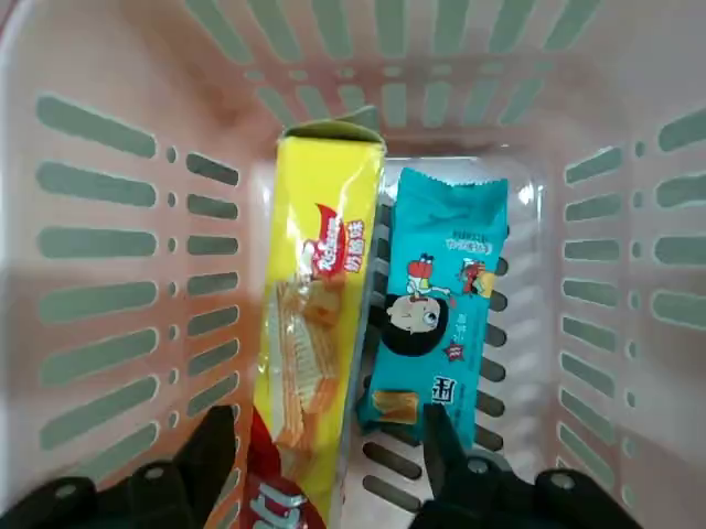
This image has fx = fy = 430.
**So in this shot, is the yellow packet at (314, 331) right or left of the pink basket at (134, 131)?**
Right

**In the image, to move the pink basket at (134, 131) to the yellow packet at (314, 331), is the direction down or up?**
Down

